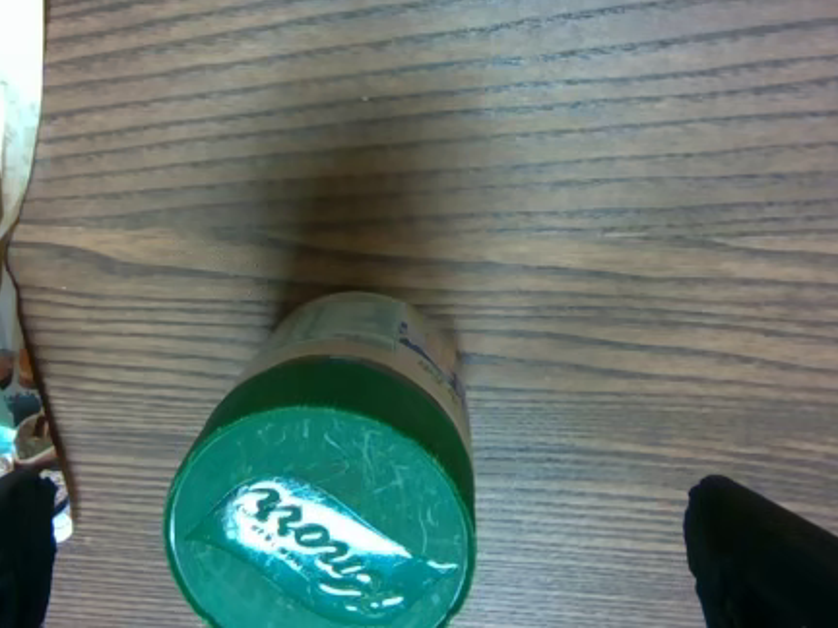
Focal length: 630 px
To point the jaws dead-on at the green lid, how much should they move horizontally and vertically in the gripper's frame? Give it in centimeters. Leave out the unit. Count right and down as positive. Answer: [-1.3, +2.3]
In gripper-forward terms, how far away is the green lid from the tips? Give it in centimeters. Leave out the unit. Answer: 2.1
